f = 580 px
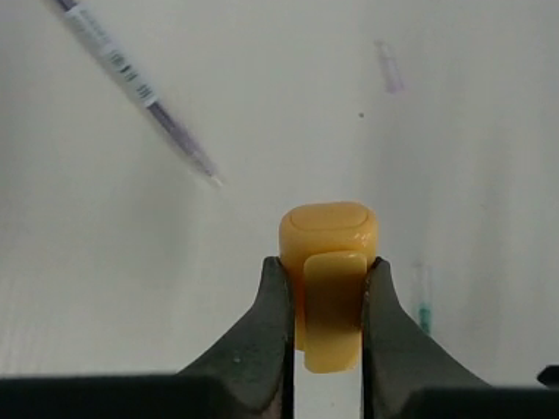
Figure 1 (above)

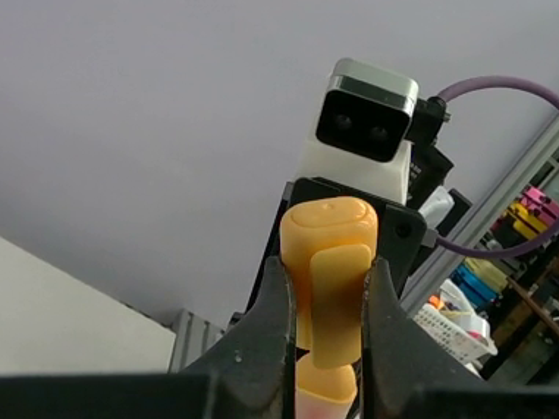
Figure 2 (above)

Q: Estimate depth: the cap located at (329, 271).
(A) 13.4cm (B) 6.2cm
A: (A)
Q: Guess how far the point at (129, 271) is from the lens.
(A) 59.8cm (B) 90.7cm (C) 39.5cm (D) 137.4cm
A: (B)
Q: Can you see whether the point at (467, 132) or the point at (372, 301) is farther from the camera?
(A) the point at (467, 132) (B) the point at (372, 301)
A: (A)
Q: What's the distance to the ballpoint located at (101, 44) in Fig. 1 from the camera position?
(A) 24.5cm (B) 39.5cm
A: (A)
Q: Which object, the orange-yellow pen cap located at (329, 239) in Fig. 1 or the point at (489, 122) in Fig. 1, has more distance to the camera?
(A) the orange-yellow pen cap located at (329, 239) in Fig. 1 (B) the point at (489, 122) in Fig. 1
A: (B)
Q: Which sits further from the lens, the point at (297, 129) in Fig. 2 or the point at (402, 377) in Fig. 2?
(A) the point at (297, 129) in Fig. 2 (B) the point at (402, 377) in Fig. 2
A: (A)
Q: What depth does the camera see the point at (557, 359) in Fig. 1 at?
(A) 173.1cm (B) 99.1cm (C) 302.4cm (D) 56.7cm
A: (D)
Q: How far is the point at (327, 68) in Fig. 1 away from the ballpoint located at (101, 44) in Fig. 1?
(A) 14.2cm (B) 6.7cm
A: (A)
